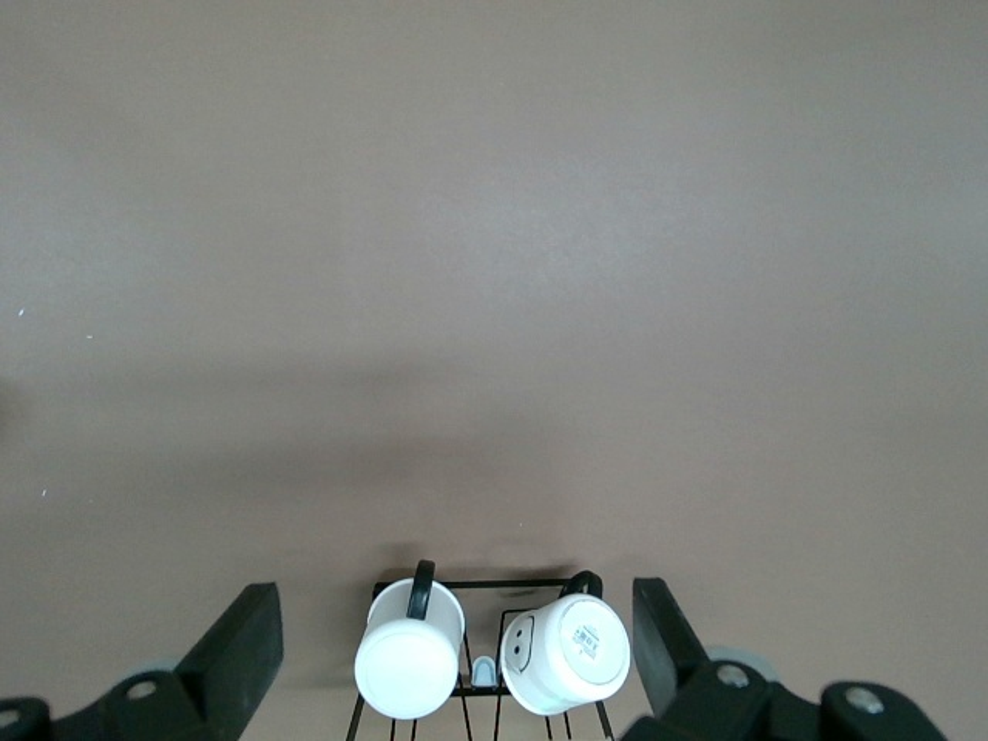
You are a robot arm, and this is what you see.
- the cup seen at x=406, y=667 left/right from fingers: 2.4 in left
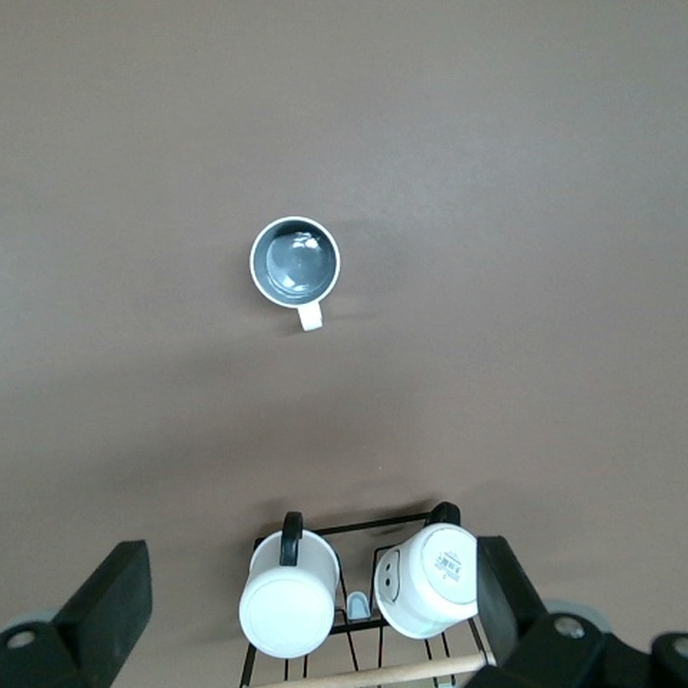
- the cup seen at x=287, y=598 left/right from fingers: 1.7 in left
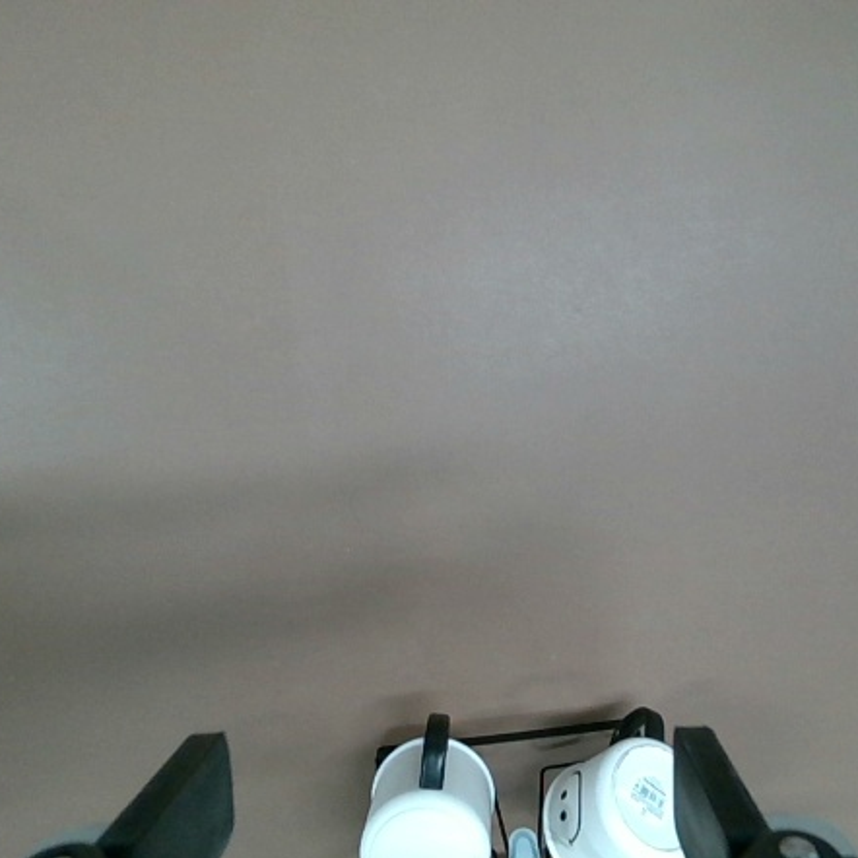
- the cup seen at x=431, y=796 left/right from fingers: 1.3 in left
